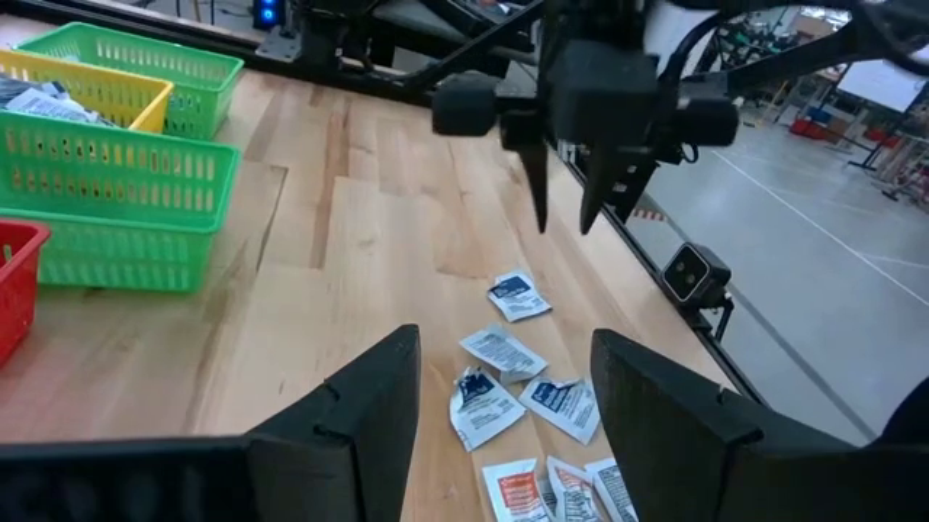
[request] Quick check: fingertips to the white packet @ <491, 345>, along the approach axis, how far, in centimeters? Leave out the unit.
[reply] 19
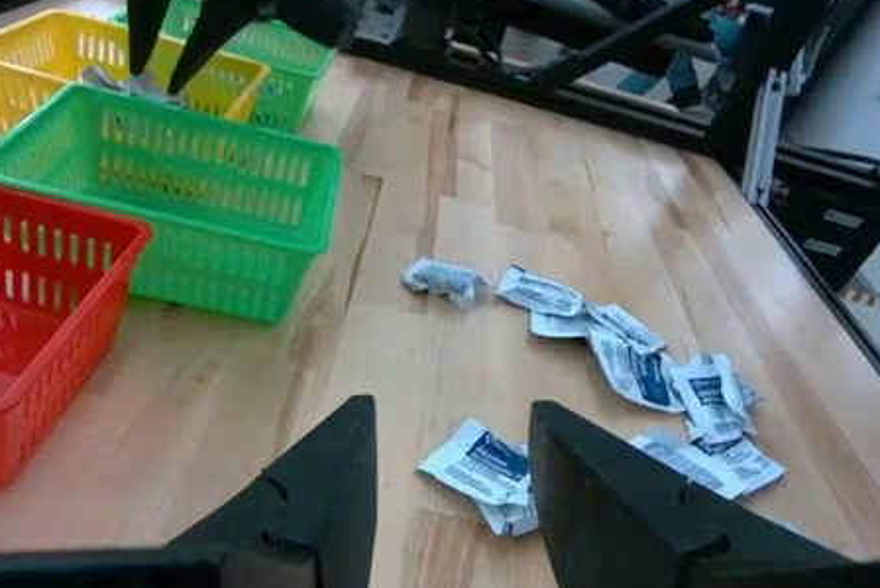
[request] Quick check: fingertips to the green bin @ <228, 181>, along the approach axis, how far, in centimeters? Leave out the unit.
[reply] 29
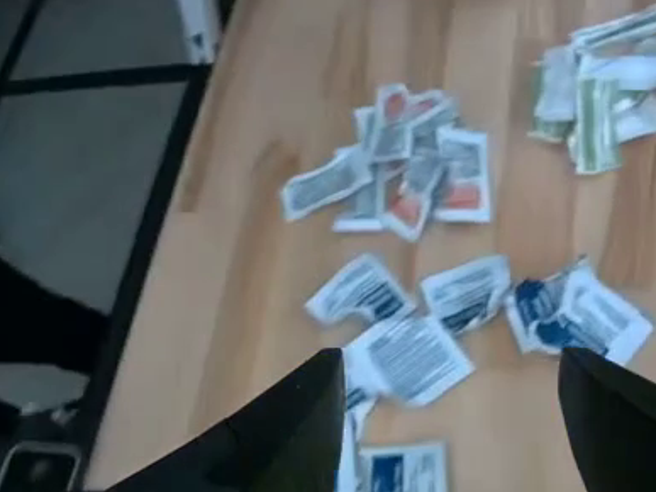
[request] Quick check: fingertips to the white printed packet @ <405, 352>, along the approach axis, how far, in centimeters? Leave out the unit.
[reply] 17
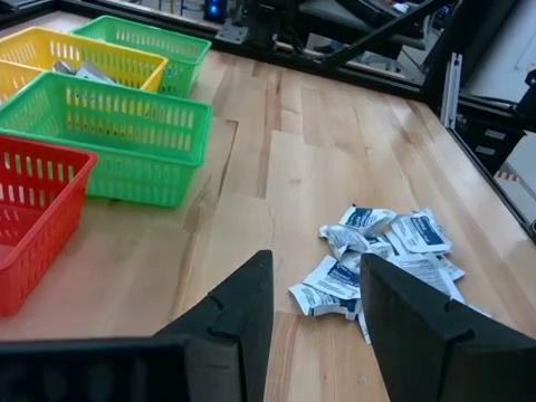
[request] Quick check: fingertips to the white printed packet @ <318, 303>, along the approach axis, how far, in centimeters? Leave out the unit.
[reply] 13
